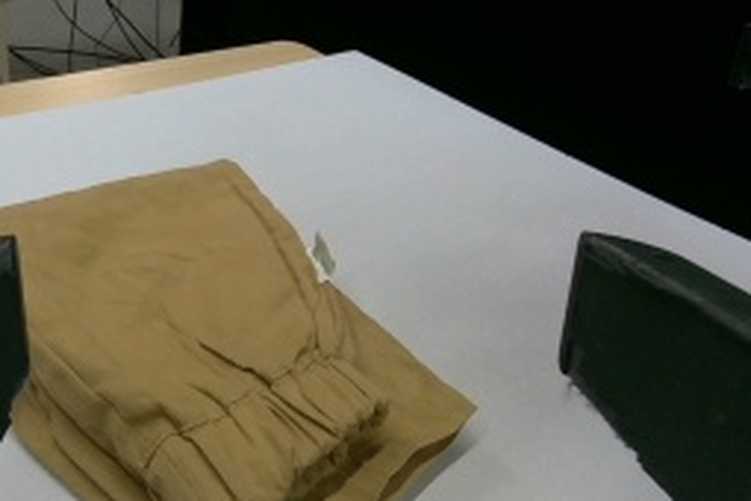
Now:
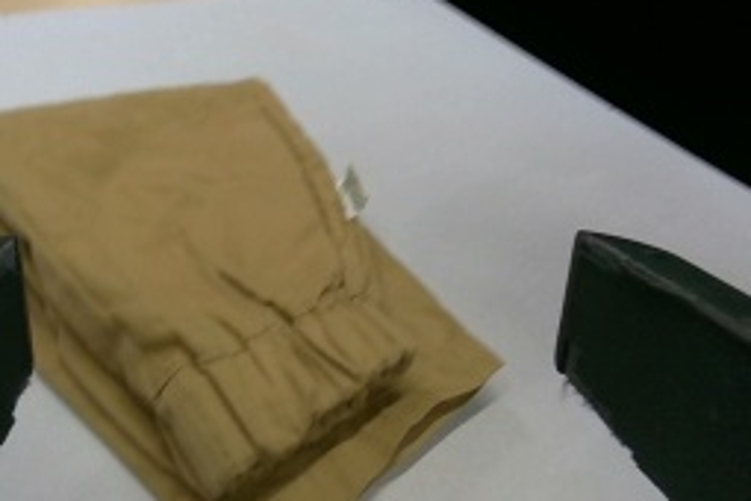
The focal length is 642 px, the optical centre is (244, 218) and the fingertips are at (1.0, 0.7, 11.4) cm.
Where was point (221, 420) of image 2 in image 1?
[207, 483]
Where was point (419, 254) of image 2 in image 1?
[391, 311]
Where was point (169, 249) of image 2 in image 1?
[151, 326]
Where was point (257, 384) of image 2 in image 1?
[240, 446]
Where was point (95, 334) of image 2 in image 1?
[85, 412]
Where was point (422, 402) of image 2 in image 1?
[402, 451]
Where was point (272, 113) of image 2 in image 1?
[242, 190]
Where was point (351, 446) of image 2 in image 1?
[336, 500]
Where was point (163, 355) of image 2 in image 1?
[149, 426]
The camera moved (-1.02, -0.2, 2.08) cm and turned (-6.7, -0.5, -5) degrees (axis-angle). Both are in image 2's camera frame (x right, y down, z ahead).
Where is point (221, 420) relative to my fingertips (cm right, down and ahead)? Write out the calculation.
In image 1: (207, 483)
Lens distortion: small
Without the rotation = (207, 483) rotated by (6.7, 0.5, 5) degrees = (195, 395)
Parallax in x = 195 − 221 = -26 px
Pixels from centre = 195 − 244 = -49 px
Depth = (focal length × move right − pixels from centre × move ahead) / parallax = (642 × (-1.02) − (-49) × 2.08) / (-26) = (-654.84 − (-101.92)) / (-26) = -552.92 / (-26) = 21.3 cm
Right of the camera = (x − centre x) × depth / focal length = (221 − 244) × 21.3 / 642 = -0.8 cm
Down from the camera = (y − centre y) × depth / focal length = (420 − 218) × 21.3 / 642 = 6.7 cm
From the fingertips = (right, down, depth) − fingertips = (-0.8, 6.7, 21.3) − (1.0, 0.7, 11.4) = (-1.8, 6.0, 9.9) cm
Between the fingers? no
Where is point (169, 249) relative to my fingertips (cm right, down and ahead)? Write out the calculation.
In image 1: (151, 326)
Lens distortion: small
Without the rotation = (151, 326) rotated by (6.7, 0.5, 5) degrees = (152, 242)
Parallax in x = 152 − 169 = -17 px
Pixels from centre = 152 − 244 = -92 px
Depth = (focal length × move right − pixels from centre × move ahead) / parallax = (642 × (-1.02) − (-92) × 2.08) / (-17) = (-654.84 − (-191.36)) / (-17) = -463.48 / (-17) = 27.3 cm
Right of the camera = (x − centre x) × depth / focal length = (169 − 244) × 27.3 / 642 = -3.2 cm
Down from the camera = (y − centre y) × depth / focal length = (249 − 218) × 27.3 / 642 = 1.3 cm
From the fingertips = (right, down, depth) − fingertips = (-3.2, 1.3, 27.3) − (1.0, 0.7, 11.4) = (-4.2, 0.6, 15.9) cm
Between the fingers? no
